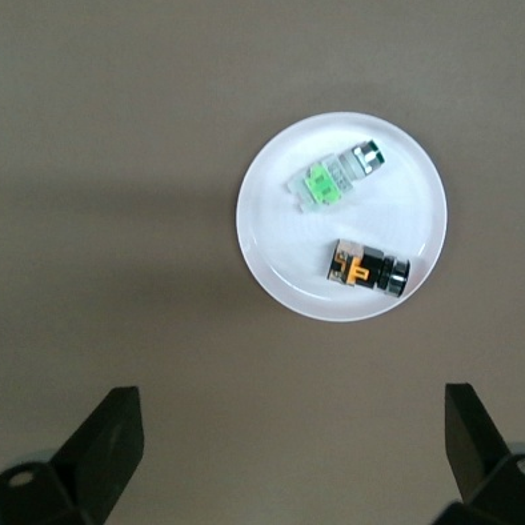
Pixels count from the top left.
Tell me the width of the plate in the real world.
about 7.3 in

